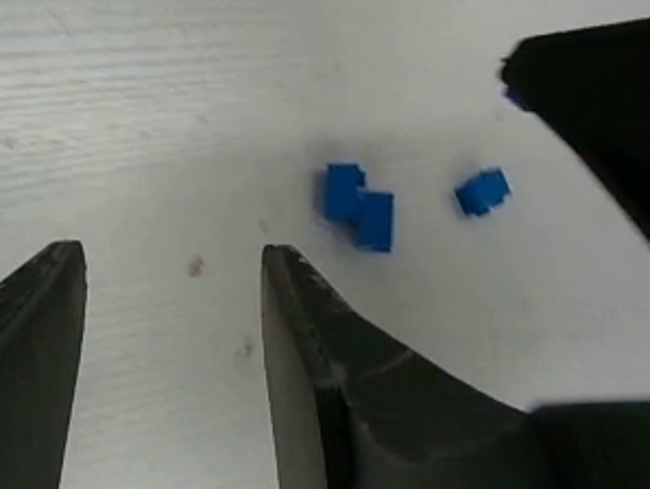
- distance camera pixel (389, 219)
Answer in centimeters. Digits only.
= 25.2
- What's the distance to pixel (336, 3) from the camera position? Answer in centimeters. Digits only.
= 26.3
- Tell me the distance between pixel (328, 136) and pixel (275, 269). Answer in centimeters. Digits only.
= 13.1
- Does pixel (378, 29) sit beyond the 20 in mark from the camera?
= nope
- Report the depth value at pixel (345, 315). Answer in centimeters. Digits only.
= 11.0
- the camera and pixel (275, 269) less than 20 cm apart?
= yep
